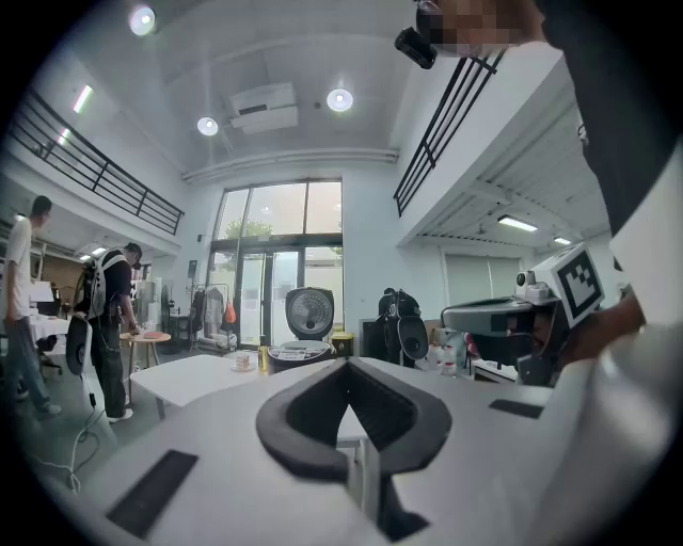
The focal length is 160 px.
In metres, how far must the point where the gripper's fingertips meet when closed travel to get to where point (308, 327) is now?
0.76

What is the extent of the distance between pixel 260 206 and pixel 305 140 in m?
2.16

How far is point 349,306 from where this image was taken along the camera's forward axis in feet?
10.55

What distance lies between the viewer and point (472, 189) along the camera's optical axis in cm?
158.5

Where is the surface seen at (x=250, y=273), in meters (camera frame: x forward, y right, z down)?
(3.535, -2.267, -0.060)

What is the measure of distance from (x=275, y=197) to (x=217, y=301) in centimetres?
300.2

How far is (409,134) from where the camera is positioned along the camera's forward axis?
2.68 meters

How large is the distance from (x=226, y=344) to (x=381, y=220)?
14.481 ft

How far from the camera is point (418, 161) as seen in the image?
2.36m

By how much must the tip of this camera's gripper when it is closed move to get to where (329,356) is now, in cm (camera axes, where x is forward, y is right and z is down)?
(44.6, -6.6, 24.5)

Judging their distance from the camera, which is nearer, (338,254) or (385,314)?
(385,314)

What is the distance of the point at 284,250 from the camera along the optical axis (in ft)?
12.02

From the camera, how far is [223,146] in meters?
3.16

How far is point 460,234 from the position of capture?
10.399ft

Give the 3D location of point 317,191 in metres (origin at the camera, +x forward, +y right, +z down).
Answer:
(3.943, -0.725, -2.247)

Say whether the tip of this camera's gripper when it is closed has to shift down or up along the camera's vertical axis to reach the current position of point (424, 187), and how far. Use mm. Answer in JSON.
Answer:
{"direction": "up", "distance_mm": 1412}

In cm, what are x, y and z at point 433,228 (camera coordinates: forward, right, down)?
(304.1, 185.3, -98.9)

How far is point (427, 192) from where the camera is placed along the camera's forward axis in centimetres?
204.4

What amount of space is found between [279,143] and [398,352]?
5438 millimetres

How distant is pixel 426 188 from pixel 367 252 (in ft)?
5.63

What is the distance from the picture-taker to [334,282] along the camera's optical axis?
3561 mm

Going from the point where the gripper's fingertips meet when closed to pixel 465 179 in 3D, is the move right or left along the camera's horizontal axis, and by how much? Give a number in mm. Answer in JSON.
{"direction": "right", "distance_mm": 1286}

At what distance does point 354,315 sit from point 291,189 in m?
3.65

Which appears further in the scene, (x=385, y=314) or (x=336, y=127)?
(x=336, y=127)
